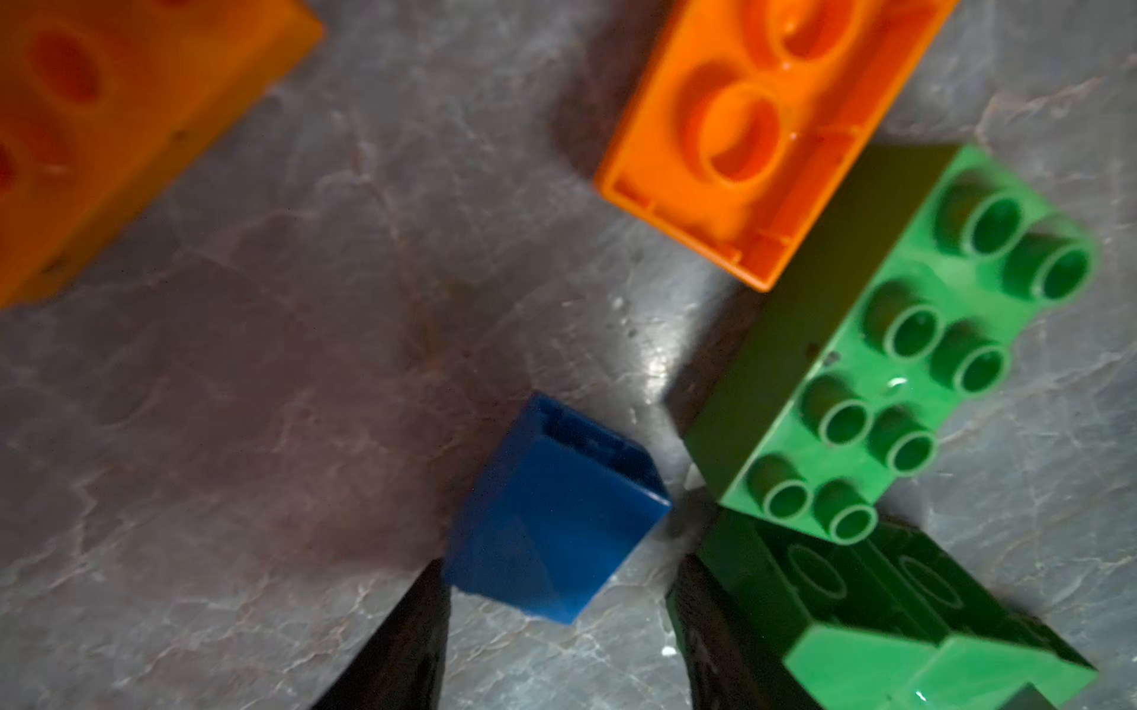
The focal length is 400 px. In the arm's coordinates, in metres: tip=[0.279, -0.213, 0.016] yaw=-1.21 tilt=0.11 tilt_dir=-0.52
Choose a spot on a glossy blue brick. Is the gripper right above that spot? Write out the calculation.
Glossy blue brick: at (566, 499)
Spot straight below the gripper: (561, 583)
Error right in the picture ~ 0.001 m
Error up in the picture ~ 0.031 m
Picture right, in the arm's axes = (cos(yaw), sin(yaw)) = (cos(-1.21), sin(-1.21)) = (0.353, -0.936)
Picture up, in the arm's axes = (-sin(yaw), cos(yaw)) = (0.936, 0.353)
Move = error right * picture right + error up * picture up = 0.001 * (0.353, -0.936) + 0.031 * (0.936, 0.353) = (0.029, 0.010) m
Goal = tip + move = (0.279, -0.213) + (0.029, 0.010) = (0.308, -0.203) m
Distance to move = sqrt(0.029**2 + 0.010**2) = 0.031 m
Lined up (within 0.02 m)? 0.031 >= 0.02, so no
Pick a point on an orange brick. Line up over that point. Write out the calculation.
Orange brick: at (771, 82)
Spot straight below the gripper: (561, 583)
Error right in the picture ~ 0.032 m
Error up in the picture ~ 0.095 m
Picture right, in the arm's axes = (cos(yaw), sin(yaw)) = (cos(-1.21), sin(-1.21)) = (0.353, -0.936)
Picture up, in the arm's axes = (-sin(yaw), cos(yaw)) = (0.936, 0.353)
Move = error right * picture right + error up * picture up = 0.032 * (0.353, -0.936) + 0.095 * (0.936, 0.353) = (0.100, 0.004) m
Goal = tip + move = (0.279, -0.213) + (0.100, 0.004) = (0.379, -0.209) m
Distance to move = sqrt(0.100**2 + 0.004**2) = 0.100 m
Lined up before moving (within 0.02 m)? 0.100 >= 0.02, so no
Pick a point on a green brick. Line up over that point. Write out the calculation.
Green brick: at (937, 255)
Spot straight below the gripper: (561, 583)
Error right in the picture ~ 0.057 m
Error up in the picture ~ 0.072 m
Picture right, in the arm's axes = (cos(yaw), sin(yaw)) = (cos(-1.21), sin(-1.21)) = (0.353, -0.936)
Picture up, in the arm's axes = (-sin(yaw), cos(yaw)) = (0.936, 0.353)
Move = error right * picture right + error up * picture up = 0.057 * (0.353, -0.936) + 0.072 * (0.936, 0.353) = (0.088, -0.028) m
Goal = tip + move = (0.279, -0.213) + (0.088, -0.028) = (0.367, -0.241) m
Distance to move = sqrt(0.088**2 + (-0.028)**2) = 0.092 m
Lined up before moving (within 0.02 m)? 0.092 >= 0.02, so no
